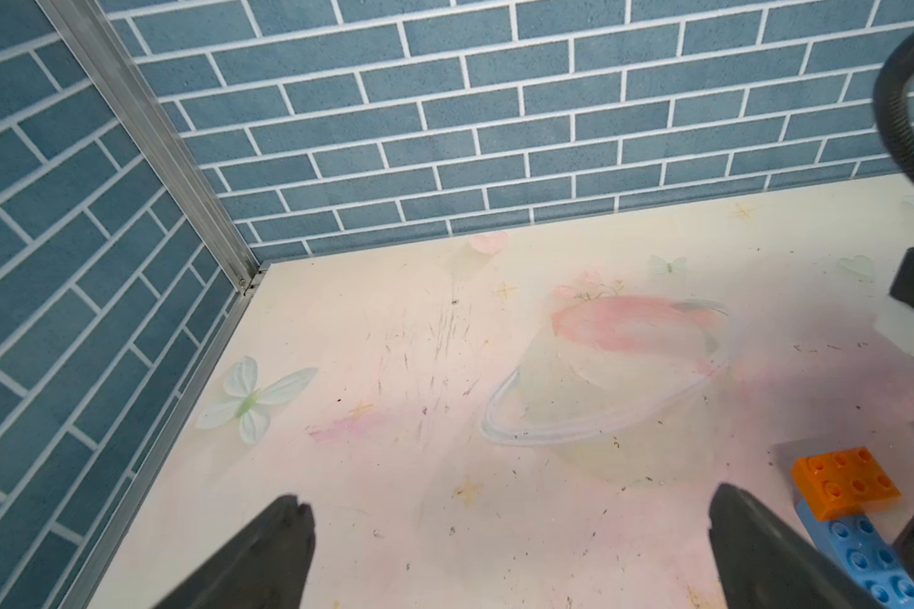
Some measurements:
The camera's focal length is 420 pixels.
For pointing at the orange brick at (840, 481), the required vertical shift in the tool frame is down.
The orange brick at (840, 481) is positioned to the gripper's right.
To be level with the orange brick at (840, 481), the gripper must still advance 11.4 cm.
